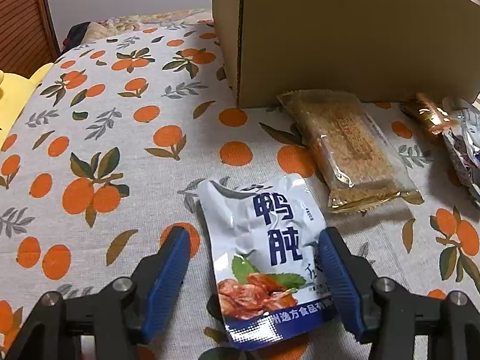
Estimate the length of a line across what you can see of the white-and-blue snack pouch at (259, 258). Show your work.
Actual size ≈ 4.5 cm
Edges: (213, 267), (317, 248)
Size in pixels = √((317 − 213)² + (267 − 248)²) = 106 px
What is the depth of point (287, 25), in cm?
14.8
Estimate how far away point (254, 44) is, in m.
0.156
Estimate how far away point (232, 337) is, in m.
0.085
